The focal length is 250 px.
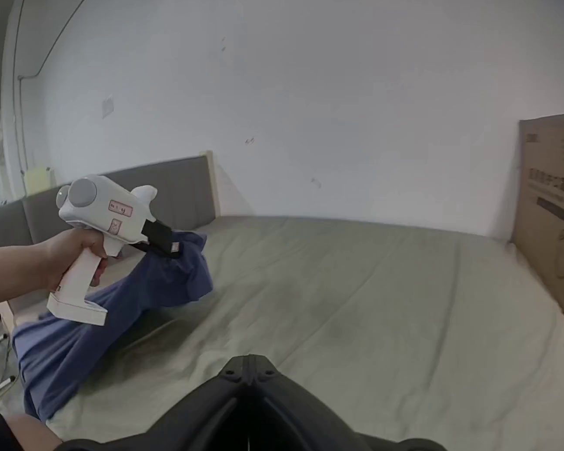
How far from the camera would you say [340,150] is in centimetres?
105.3

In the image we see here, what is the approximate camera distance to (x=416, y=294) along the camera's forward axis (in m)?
0.506

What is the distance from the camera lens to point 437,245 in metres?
0.771

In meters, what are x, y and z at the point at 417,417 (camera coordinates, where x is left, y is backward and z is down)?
(-0.190, -0.227, 0.239)

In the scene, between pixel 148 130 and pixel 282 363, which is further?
pixel 148 130

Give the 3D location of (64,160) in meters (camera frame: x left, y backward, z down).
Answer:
(2.754, -2.297, -0.974)

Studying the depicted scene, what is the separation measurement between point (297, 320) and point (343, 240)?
1.517ft

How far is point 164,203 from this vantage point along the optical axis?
103.7 cm

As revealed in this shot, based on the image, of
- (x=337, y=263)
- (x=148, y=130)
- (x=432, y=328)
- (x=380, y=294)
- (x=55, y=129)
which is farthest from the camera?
(x=55, y=129)

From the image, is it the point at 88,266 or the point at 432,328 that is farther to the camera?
the point at 432,328

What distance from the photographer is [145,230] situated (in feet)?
1.113

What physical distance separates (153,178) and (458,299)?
1162 mm

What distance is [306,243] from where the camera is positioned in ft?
2.806

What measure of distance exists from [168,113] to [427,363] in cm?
172.2

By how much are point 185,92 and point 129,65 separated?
0.699 m

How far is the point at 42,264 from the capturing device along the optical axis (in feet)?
0.715

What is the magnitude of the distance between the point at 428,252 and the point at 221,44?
1.374 metres

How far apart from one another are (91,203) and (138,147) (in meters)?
1.670

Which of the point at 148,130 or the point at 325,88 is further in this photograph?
the point at 148,130

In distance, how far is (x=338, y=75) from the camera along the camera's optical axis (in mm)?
950

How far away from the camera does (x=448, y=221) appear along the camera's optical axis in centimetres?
91.8

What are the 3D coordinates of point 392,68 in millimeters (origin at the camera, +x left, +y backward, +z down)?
(-472, -843, -652)

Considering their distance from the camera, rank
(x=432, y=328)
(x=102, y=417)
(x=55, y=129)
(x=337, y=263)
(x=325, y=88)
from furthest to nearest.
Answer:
(x=55, y=129) > (x=325, y=88) > (x=337, y=263) > (x=432, y=328) > (x=102, y=417)
